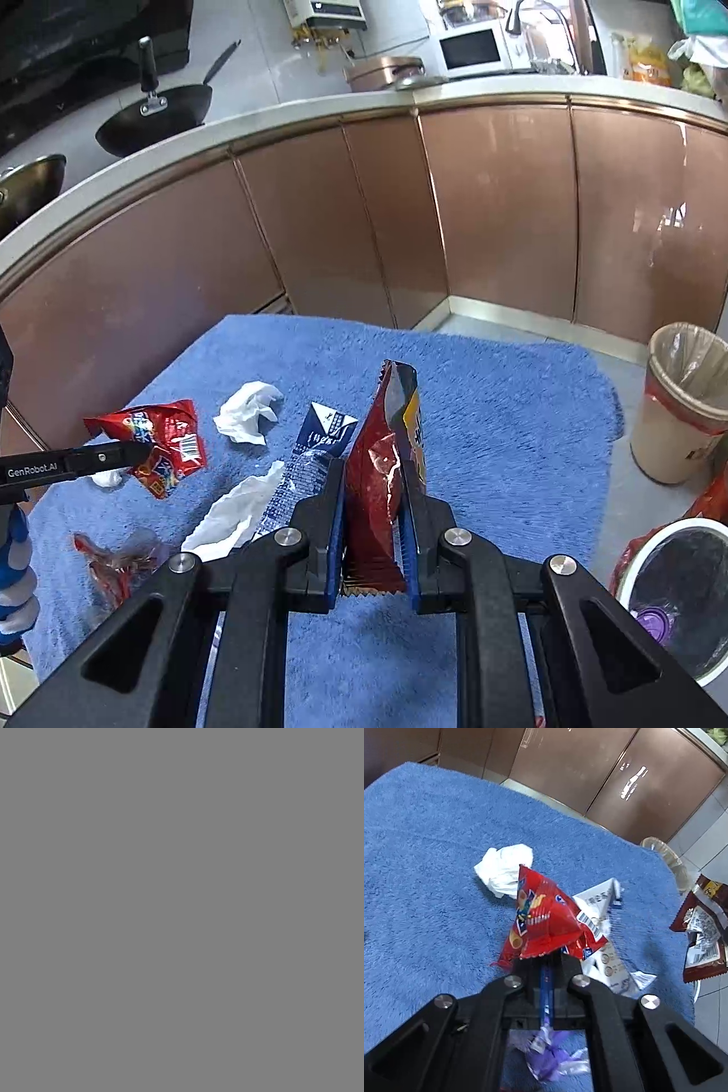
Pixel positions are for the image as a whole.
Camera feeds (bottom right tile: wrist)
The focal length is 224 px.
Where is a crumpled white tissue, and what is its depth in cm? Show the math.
Location: (504, 870)
Endpoints: (490, 891), (513, 845)
Size in pixels = √((513 − 490)² + (891 − 845)²) = 51 px
Physical size ≈ 5.3 cm
Distance from the camera = focal length × physical size / size in pixels = 224 × 5.3 / 51 = 23.3 cm
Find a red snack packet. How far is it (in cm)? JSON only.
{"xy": [546, 920], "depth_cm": 10.5}
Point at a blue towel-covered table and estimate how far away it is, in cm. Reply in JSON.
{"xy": [404, 836], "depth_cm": 22.4}
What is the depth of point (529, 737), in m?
0.91
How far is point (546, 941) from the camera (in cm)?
10.0
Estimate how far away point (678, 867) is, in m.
0.87
